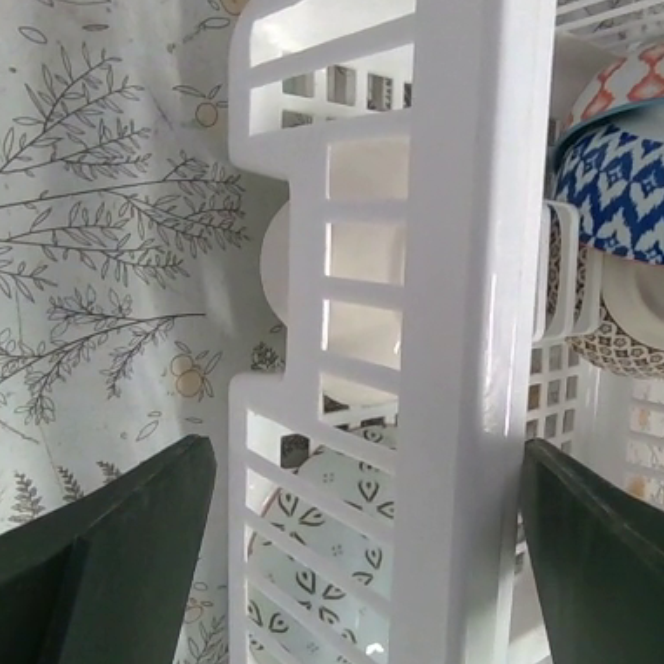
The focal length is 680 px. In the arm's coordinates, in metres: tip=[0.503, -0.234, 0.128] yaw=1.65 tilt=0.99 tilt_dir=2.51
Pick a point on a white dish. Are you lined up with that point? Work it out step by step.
White dish: pixel (345, 478)
Spot straight below the gripper: (363, 439)
Gap right in the image ≈ 0.050 m (as if seen from straight overhead; perspective puts the point's pixel left of the landing spot)
Gap up in the image ≈ -0.040 m
Image right, in the arm's axes = (cos(yaw), sin(yaw)) = (cos(1.65), sin(1.65)) = (-0.079, 0.997)
Image up, in the arm's axes = (-sin(yaw), cos(yaw)) = (-0.997, -0.079)
Move = gap right × image right + gap up × image up = 0.050 × (-0.079, 0.997) + (-0.040) × (-0.997, -0.079) = (0.036, 0.053) m
Target = tip + move = (0.503, -0.234) + (0.036, 0.053) = (0.539, -0.181) m
Distance to move = √(0.036² + 0.053²) = 0.064 m
Lined up (within 0.02 m)? 0.064 ≥ 0.02, so no
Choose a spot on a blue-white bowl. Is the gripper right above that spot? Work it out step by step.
Blue-white bowl: pixel (650, 178)
Spot straight below the gripper: (363, 439)
Gap right in the image ≈ 0.192 m
Gap up in the image ≈ 0.065 m
Image right, in the arm's axes = (cos(yaw), sin(yaw)) = (cos(1.65), sin(1.65)) = (-0.079, 0.997)
Image up, in the arm's axes = (-sin(yaw), cos(yaw)) = (-0.997, -0.079)
Move = gap right × image right + gap up × image up = 0.192 × (-0.079, 0.997) + 0.065 × (-0.997, -0.079) = (-0.080, 0.186) m
Target = tip + move = (0.503, -0.234) + (-0.080, 0.186) = (0.423, -0.048) m
Distance to move = √((-0.080)² + 0.186²) = 0.202 m
Lined up (within 0.02 m)? 0.202 ≥ 0.02, so no
